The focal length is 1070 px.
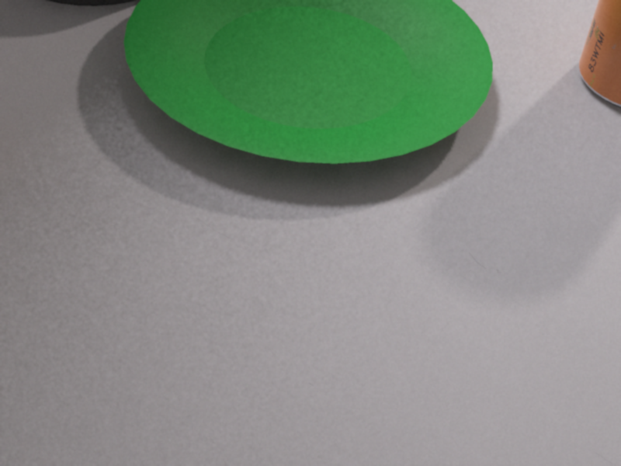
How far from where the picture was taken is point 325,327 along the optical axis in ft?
1.65

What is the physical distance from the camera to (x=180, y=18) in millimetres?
657

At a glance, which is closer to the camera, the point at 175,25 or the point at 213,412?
the point at 213,412

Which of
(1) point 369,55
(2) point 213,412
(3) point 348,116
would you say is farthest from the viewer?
(1) point 369,55

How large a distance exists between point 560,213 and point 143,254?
8.82 inches

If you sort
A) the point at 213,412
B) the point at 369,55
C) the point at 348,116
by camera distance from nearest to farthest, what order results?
the point at 213,412 → the point at 348,116 → the point at 369,55

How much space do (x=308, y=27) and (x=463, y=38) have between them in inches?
3.85

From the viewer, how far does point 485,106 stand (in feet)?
2.09

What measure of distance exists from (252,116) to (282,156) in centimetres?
5.4

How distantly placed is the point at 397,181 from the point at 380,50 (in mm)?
118

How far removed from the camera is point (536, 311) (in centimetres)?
52.1

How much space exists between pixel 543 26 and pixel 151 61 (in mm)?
266

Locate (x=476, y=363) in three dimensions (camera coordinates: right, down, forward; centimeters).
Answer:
(7.7, 6.1, 49.4)

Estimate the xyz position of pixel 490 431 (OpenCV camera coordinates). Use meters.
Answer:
(0.079, 0.087, 0.467)

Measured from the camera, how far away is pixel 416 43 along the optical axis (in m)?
0.67

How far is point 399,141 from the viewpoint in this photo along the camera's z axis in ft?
1.91

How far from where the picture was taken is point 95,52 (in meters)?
0.64

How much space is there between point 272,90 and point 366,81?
58 mm

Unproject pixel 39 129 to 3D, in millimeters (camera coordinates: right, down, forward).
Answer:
(-149, -57, 588)

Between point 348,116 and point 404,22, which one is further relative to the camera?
point 404,22

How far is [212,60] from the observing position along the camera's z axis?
2.104 ft

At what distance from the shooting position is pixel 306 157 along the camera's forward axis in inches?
22.13

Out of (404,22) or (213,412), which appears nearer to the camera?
(213,412)
